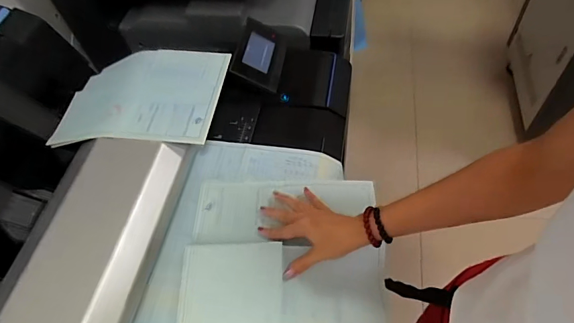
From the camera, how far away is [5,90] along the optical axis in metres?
0.709

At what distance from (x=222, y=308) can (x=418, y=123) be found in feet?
5.254

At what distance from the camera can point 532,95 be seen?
1702 millimetres

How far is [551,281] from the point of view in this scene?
0.266 meters

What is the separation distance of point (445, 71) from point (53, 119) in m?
1.714

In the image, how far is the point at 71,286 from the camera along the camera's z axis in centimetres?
69.9

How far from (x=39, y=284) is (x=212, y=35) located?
683mm

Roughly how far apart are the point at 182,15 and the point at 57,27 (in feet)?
1.664

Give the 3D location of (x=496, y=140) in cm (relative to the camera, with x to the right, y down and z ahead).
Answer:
(100.8, -10.1, 185.8)

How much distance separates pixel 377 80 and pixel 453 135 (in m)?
0.462

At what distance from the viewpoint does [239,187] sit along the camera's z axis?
682 mm

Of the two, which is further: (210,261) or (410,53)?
(410,53)

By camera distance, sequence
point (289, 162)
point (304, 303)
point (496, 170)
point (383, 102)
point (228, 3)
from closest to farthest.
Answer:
point (496, 170) < point (304, 303) < point (289, 162) < point (228, 3) < point (383, 102)

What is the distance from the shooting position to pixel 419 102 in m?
1.937

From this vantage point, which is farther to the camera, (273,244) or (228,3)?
(228,3)

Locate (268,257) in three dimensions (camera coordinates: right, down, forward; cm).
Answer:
(-2.6, 14.2, 59.6)

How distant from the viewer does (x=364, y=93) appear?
1975mm

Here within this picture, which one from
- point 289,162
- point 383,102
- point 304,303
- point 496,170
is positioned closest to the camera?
point 496,170

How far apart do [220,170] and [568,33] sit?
1.387 metres

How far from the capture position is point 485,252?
3.562 feet

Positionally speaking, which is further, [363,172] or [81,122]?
[363,172]

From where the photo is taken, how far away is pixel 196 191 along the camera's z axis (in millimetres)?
706

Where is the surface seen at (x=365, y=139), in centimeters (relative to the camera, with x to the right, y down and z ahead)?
(39.1, -11.2, 194.7)
